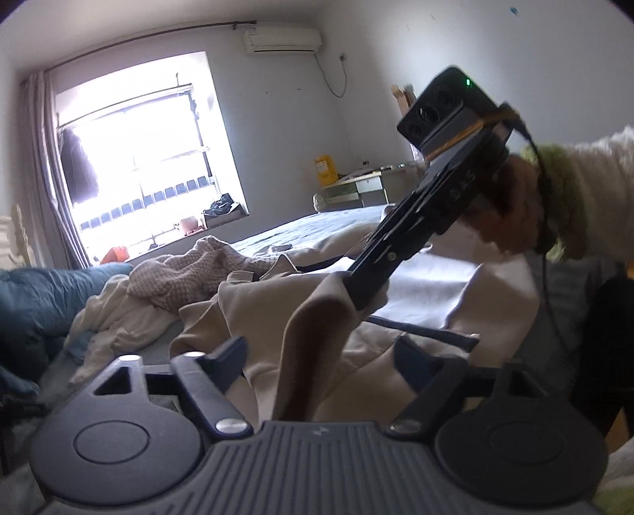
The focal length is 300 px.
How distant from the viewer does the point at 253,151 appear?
2.38m

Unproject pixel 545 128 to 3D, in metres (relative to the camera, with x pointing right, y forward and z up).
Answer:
(1.371, 1.234, 0.869)

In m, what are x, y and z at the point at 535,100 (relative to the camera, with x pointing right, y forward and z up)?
(1.313, 1.201, 1.043)

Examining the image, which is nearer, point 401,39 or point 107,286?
point 107,286

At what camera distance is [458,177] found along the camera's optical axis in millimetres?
153

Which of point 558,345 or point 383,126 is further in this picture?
point 383,126

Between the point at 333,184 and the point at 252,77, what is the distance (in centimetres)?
130.8

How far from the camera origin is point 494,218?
19.1 centimetres

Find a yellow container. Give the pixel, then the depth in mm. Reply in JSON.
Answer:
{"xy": [325, 171], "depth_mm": 2504}

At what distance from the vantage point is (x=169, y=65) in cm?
199.9

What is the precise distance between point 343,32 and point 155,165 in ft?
7.52

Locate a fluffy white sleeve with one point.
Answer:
(586, 186)

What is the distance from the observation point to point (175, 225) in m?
2.59

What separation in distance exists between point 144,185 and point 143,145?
16.69 inches

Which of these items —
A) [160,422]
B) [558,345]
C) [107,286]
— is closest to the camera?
[160,422]

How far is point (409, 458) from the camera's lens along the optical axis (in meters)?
0.05

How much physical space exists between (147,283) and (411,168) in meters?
2.06

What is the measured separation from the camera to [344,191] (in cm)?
242.9

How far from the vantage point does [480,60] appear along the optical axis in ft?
4.48
